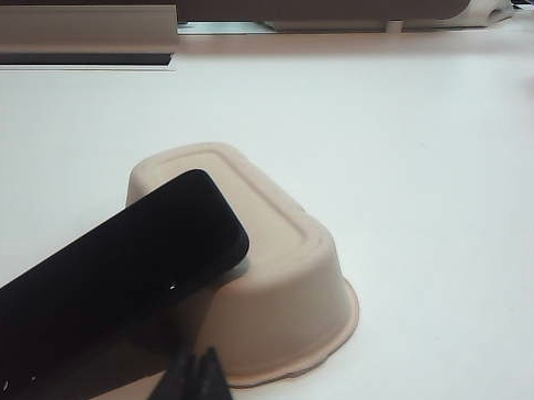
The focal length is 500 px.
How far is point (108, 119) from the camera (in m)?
0.524
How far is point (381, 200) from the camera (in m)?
0.391
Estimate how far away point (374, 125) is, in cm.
50.2
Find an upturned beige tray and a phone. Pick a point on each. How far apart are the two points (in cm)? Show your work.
Upturned beige tray: at (274, 276), depth ~ 24.3 cm
Phone: at (97, 297), depth ~ 24.8 cm
Difference across the image ~ 8.8 cm
Depth difference = 24.8 - 24.3 = 0.5 cm
Straight-line distance = sqrt(difference across the image**2 + depth difference**2) = sqrt(8.8**2 + 0.5**2) = 8.8 cm
